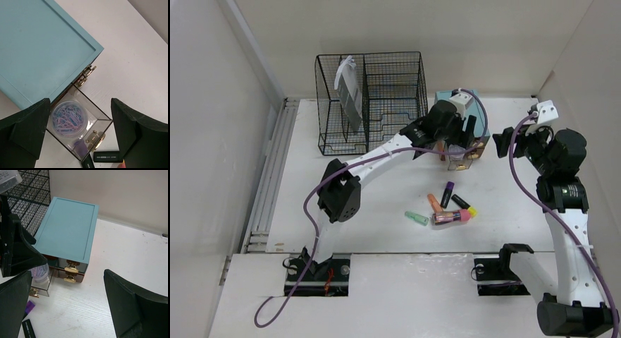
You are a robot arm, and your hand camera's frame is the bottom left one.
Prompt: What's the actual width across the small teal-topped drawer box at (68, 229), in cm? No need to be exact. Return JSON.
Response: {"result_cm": 16}

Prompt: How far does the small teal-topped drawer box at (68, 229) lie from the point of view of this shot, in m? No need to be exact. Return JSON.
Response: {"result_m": 0.41}

